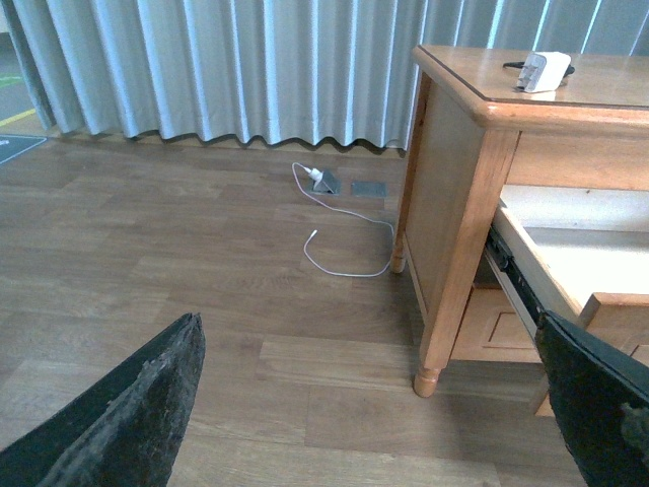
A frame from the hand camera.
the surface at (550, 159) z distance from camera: 44.1 centimeters
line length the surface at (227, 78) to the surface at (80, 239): 83.8 centimeters
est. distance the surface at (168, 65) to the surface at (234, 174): 49.7 centimeters
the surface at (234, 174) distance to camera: 149.2 centimeters
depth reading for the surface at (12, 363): 75.1 centimeters
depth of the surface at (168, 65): 152.7 centimeters
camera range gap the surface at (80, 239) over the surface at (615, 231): 50.0 centimeters
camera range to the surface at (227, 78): 155.6 centimeters
